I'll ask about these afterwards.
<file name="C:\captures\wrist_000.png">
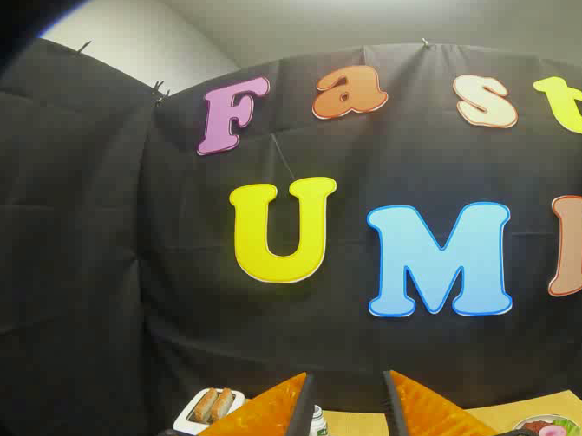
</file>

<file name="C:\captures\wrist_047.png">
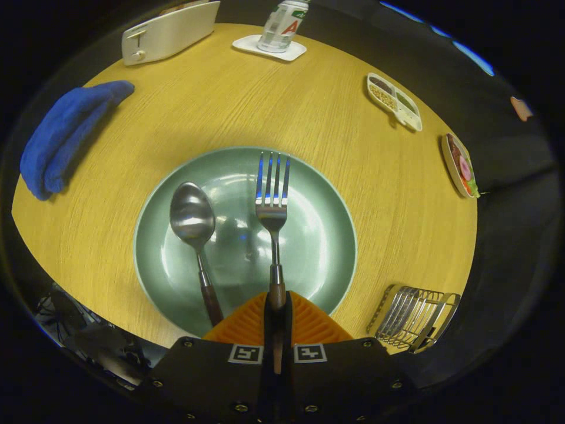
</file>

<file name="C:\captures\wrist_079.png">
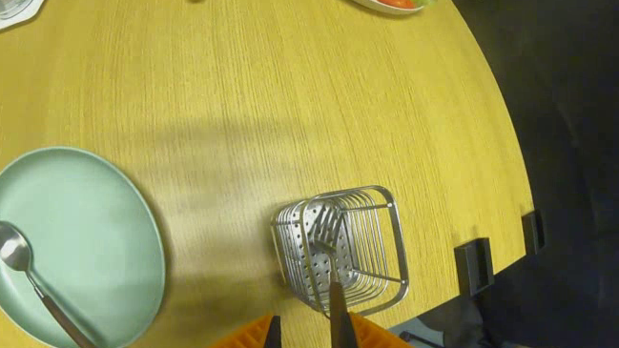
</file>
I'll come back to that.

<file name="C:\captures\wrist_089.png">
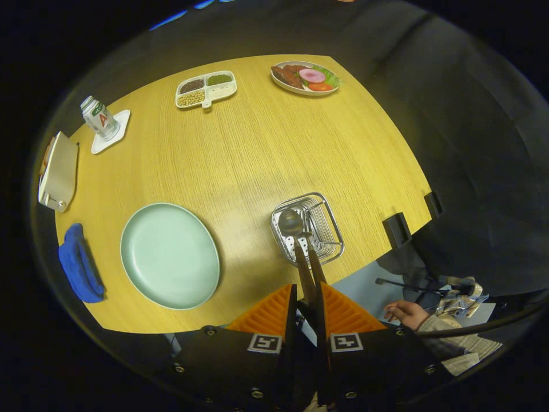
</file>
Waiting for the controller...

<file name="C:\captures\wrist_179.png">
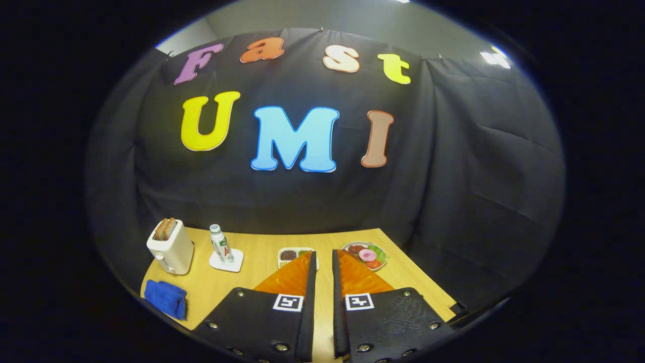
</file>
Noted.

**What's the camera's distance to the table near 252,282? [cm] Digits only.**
40.7

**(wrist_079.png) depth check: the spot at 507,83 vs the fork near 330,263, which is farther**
spot at 507,83

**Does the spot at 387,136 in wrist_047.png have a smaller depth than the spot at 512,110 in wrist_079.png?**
yep

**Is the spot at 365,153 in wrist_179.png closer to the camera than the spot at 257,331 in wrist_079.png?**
nope

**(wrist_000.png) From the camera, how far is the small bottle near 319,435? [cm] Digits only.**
38.4

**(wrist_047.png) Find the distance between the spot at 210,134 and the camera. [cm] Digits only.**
18.6

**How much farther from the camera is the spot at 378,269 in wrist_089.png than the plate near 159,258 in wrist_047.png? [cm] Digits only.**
95.5

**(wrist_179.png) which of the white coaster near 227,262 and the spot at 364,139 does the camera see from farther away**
spot at 364,139

